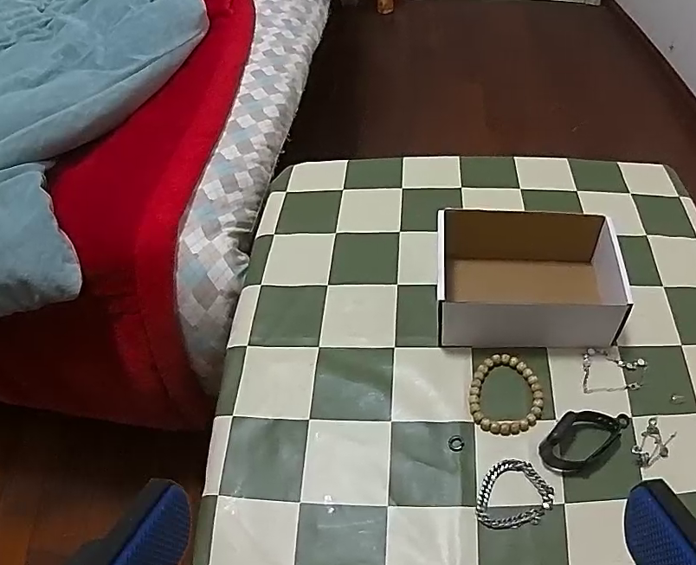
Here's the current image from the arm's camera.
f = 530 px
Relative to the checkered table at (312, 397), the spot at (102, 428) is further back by 494mm.
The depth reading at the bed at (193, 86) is 840mm.
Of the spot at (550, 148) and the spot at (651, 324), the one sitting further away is the spot at (550, 148).
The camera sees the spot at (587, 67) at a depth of 1708mm.
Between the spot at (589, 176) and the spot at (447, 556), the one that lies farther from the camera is the spot at (589, 176).
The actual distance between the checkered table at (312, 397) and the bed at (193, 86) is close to 612mm.
